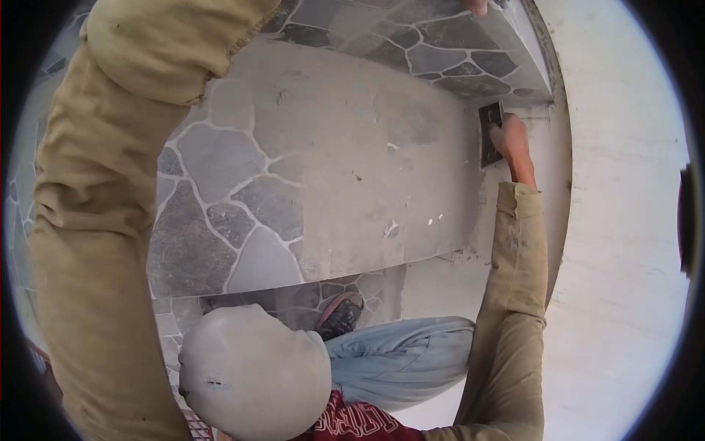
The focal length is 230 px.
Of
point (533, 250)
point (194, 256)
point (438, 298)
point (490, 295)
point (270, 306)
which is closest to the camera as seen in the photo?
point (194, 256)

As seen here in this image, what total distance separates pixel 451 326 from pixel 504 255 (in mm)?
155

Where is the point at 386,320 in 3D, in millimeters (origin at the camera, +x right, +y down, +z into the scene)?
(122, 335, 714)

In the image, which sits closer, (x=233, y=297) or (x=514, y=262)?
(x=514, y=262)

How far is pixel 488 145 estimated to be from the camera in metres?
0.404

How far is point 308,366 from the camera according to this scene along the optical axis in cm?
13.4

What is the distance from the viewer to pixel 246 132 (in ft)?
0.770

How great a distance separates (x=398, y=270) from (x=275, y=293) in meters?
0.393

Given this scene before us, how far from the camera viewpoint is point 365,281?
666 mm

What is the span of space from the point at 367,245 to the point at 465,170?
30.9 cm

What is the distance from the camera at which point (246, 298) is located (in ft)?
1.559

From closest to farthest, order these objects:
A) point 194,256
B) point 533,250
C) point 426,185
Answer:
point 194,256 < point 533,250 < point 426,185

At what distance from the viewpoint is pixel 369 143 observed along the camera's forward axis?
0.326m

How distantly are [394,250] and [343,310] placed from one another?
293mm

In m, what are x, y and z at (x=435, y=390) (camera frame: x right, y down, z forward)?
(0.154, 0.309, 0.307)

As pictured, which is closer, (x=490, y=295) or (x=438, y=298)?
(x=490, y=295)

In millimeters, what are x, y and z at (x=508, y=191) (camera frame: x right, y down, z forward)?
(260, -50, 305)

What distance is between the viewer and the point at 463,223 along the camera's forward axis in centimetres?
50.2

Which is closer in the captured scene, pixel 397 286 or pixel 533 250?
pixel 533 250

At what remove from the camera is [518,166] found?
0.949ft

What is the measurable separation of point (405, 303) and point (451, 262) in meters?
0.235

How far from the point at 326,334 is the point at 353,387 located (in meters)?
0.218

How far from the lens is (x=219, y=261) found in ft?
0.793
